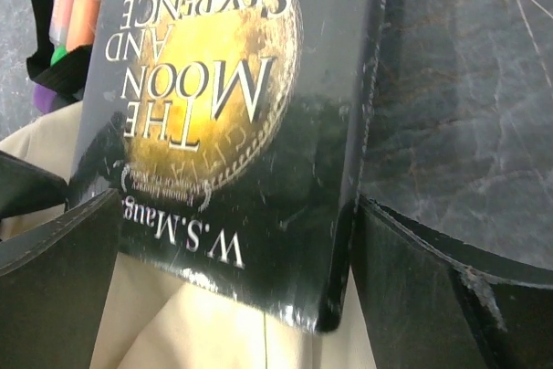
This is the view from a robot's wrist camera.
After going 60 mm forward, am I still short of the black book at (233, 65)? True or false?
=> False
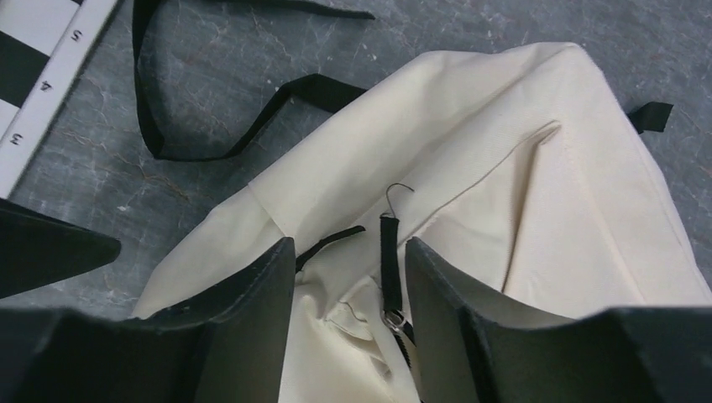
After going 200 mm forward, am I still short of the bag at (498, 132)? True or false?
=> False
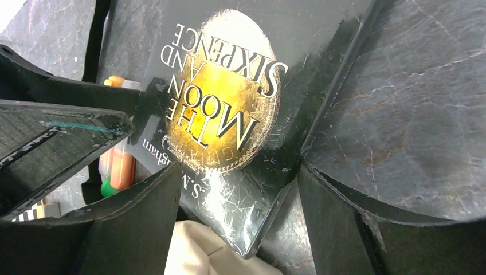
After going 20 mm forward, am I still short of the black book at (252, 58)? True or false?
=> True
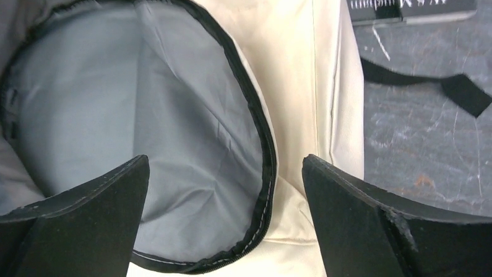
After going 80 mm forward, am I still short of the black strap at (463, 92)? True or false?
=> True
